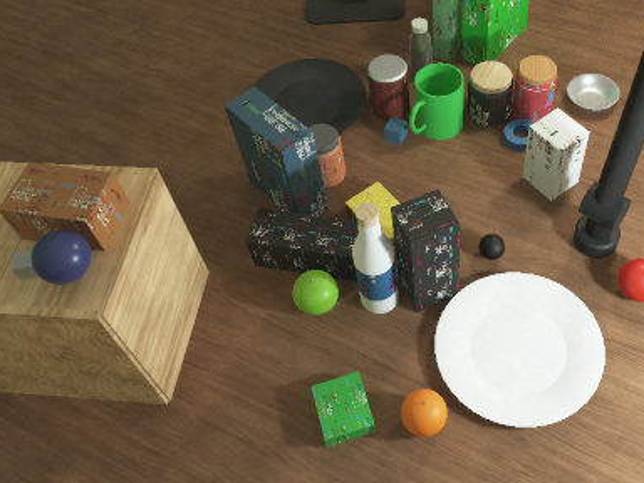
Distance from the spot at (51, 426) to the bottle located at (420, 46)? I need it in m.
0.891m
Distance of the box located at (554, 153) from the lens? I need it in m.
1.126m
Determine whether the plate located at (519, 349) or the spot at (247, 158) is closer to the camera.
The plate located at (519, 349)
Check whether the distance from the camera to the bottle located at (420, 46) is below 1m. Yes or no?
No
